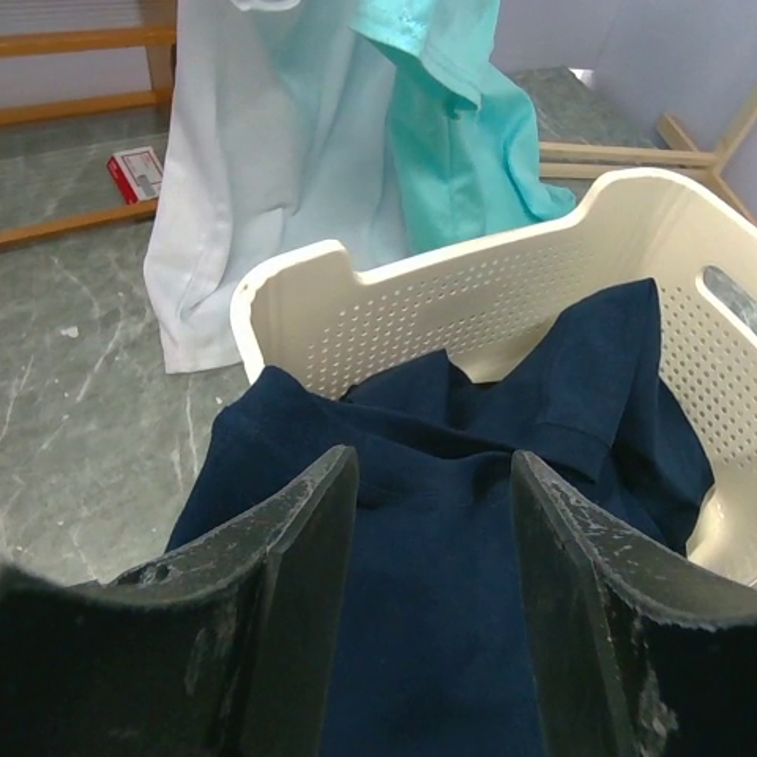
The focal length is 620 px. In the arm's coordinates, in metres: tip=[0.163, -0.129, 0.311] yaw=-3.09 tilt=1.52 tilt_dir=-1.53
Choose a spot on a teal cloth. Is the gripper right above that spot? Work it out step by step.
Teal cloth: pixel (469, 201)
Spot straight below the gripper: (382, 586)
Offset right in the image: about 0.069 m
Offset up in the image: about 0.385 m
Image right, in the arm's axes = (cos(yaw), sin(yaw)) = (cos(-3.09), sin(-3.09)) = (-0.999, -0.052)
Image up, in the arm's axes = (-sin(yaw), cos(yaw)) = (0.052, -0.999)
Move = offset right * image right + offset up * image up = 0.069 * (-0.999, -0.052) + 0.385 * (0.052, -0.999) = (-0.049, -0.388) m
New position = tip + move = (0.163, -0.129) + (-0.049, -0.388) = (0.114, -0.517) m
Length of the move = sqrt((-0.049)^2 + (-0.388)^2) = 0.391 m
Lined up (within 0.02 m)? 0.391 >= 0.02, so no
